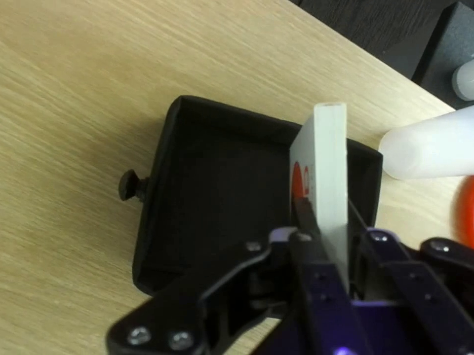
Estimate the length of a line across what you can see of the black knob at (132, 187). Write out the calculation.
Physical size ≈ 1.9 cm
Edges: (131, 197), (135, 172)
Size in pixels = √((135 − 131)² + (197 − 172)²) = 25 px
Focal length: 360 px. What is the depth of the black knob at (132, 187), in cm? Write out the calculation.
Depth = focal length × physical size / size in pixels = 360 × 1.9 / 25 = 27.4 cm
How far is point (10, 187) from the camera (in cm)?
27.0
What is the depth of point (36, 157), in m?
0.275
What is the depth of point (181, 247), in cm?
29.8
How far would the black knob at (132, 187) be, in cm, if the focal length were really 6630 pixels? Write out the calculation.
Depth = focal length × physical size / size in pixels = 6630 × 1.9 / 25 = 503.9 cm
